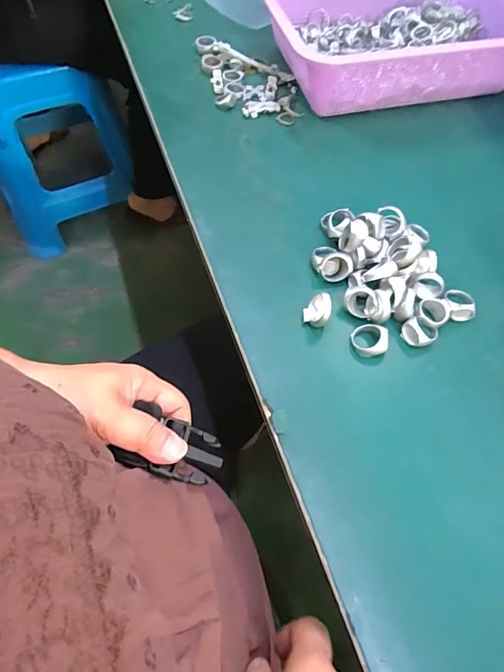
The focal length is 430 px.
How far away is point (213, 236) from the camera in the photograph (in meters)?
0.381

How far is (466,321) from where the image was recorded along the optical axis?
337 millimetres

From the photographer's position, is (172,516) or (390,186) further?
(390,186)

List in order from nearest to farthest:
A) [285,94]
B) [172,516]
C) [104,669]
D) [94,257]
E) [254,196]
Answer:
[104,669] < [172,516] < [254,196] < [285,94] < [94,257]

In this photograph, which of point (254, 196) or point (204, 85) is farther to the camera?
point (204, 85)

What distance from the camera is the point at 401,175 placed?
41.8 centimetres

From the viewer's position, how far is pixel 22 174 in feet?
3.411

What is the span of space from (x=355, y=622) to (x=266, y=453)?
64.6 cm

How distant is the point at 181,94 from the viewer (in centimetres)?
46.8

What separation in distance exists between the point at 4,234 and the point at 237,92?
3.492 feet

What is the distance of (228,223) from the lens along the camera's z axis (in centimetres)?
39.0

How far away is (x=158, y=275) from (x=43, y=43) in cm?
61.5

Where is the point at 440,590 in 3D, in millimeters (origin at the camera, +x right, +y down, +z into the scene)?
(109, 146, 254)

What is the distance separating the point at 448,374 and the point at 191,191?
0.284 metres

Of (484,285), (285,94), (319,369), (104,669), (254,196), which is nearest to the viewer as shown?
(104,669)

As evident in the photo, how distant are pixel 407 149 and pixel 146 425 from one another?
0.375 metres

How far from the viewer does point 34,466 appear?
0.153 meters

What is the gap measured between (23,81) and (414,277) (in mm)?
991

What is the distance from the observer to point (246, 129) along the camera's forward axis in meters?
0.446

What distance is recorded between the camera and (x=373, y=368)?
0.320 meters

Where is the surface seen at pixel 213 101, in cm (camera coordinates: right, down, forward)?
(-4.3, -26.0, 46.2)

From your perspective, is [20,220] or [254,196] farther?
[20,220]

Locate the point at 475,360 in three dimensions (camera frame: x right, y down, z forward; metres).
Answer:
(0.172, 0.018, 0.323)
